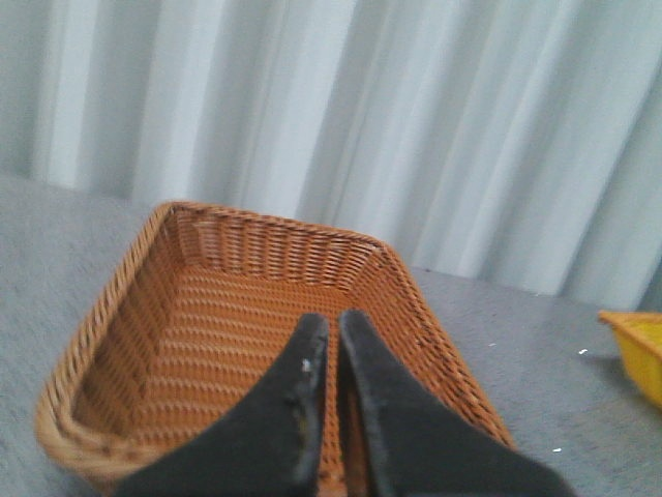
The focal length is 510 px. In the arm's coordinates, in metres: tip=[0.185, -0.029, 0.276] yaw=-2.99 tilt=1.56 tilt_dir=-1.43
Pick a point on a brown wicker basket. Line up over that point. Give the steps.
Brown wicker basket: pixel (125, 312)
Where the gripper would land: below the picture
Offset right in the picture ≈ -0.091 m
Offset up in the picture ≈ 0.186 m
Picture right, in the arm's axes = (cos(yaw), sin(yaw)) = (cos(-2.99), sin(-2.99)) = (-0.989, -0.151)
Picture up, in the arm's axes = (-sin(yaw), cos(yaw)) = (0.151, -0.989)
Move = offset right × picture right + offset up × picture up = -0.091 × (-0.989, -0.151) + 0.186 × (0.151, -0.989) = (0.118, -0.170) m
Goal = tip + move = (0.185, -0.029) + (0.118, -0.170) = (0.303, -0.199) m
Length of the move = √(0.118² + (-0.170)²) = 0.207 m
Lined up before moving (within 0.02 m)? 0.207 ≥ 0.02, so no
